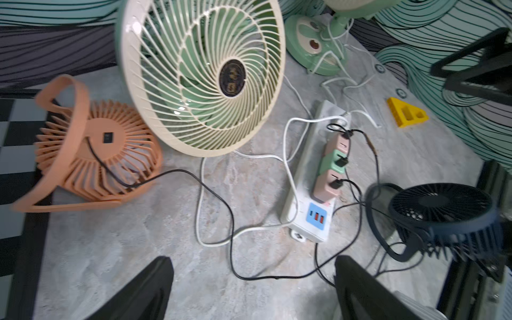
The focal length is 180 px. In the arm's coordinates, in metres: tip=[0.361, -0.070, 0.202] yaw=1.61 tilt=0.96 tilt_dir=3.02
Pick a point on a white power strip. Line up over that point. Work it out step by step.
White power strip: at (310, 228)
Going straight down, the gripper lands at: (224, 261)
Offset right in the image ≈ 0.131 m
Offset up in the image ≈ 0.042 m
Image right, in the arm's axes = (cos(yaw), sin(yaw)) = (cos(1.61), sin(1.61)) = (-0.039, 0.999)
Image up, in the arm's axes = (-sin(yaw), cos(yaw)) = (-0.999, -0.039)
Move = offset right × image right + offset up × image up = 0.131 × (-0.039, 0.999) + 0.042 × (-0.999, -0.039) = (-0.047, 0.129) m
New position = tip + move = (0.361, -0.070) + (-0.047, 0.129) = (0.314, 0.059) m
Distance to move = √((-0.047)² + 0.129²) = 0.137 m
Lined up before moving (within 0.02 m)? 0.137 ≥ 0.02, so no
